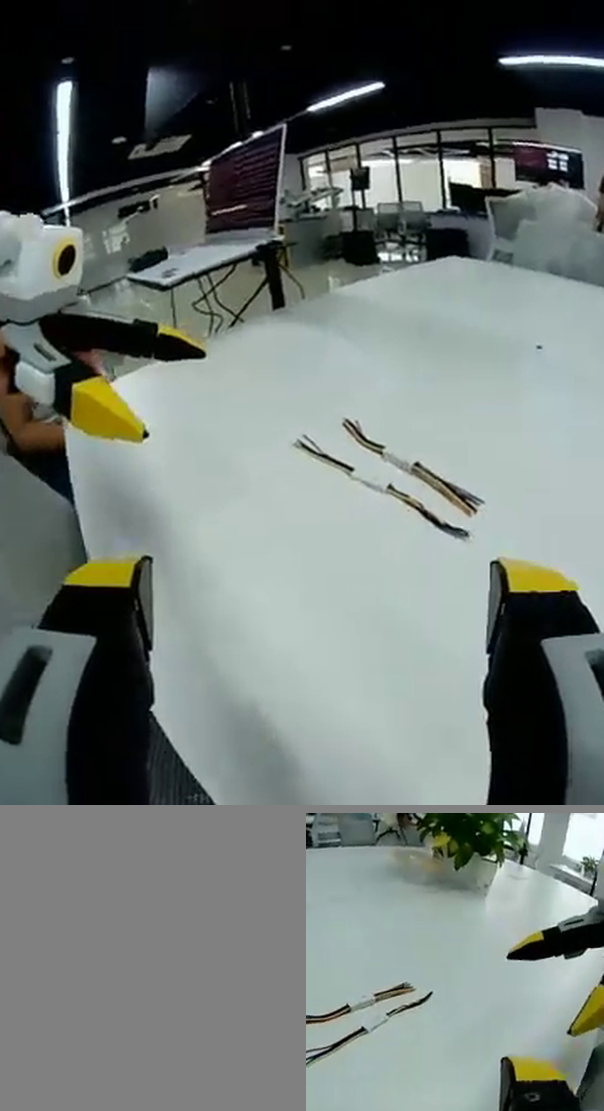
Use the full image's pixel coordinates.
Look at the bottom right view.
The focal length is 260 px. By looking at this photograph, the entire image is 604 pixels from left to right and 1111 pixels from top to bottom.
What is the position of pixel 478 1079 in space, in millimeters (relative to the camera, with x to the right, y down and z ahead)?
(31, 122, 253)

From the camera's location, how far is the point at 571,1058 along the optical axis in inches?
12.17

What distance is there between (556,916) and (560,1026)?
58.0cm

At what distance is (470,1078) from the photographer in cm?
25.2

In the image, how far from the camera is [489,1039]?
0.307 m

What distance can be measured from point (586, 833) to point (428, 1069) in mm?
5458

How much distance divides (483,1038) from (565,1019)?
0.157m

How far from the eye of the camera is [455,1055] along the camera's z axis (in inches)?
10.74

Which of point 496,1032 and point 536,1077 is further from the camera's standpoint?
point 496,1032

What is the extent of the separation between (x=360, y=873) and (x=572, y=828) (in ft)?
16.790

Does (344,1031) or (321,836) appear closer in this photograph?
(344,1031)

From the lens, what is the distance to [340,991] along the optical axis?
0.301 metres

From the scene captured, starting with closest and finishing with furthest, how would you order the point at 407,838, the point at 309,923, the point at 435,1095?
the point at 435,1095, the point at 309,923, the point at 407,838

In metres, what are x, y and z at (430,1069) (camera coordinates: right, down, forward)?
(-0.020, 0.110, 0.248)

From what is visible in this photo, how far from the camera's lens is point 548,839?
4700mm

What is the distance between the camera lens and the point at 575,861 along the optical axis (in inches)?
177.49

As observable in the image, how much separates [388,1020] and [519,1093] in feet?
0.732

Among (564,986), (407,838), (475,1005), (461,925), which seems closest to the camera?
(475,1005)

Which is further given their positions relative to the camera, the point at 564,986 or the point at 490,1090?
the point at 564,986

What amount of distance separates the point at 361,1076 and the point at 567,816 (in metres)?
5.657

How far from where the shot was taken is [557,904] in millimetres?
1008

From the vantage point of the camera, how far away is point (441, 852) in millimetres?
789

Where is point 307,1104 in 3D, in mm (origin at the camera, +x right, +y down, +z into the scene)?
(-115, 128, 172)
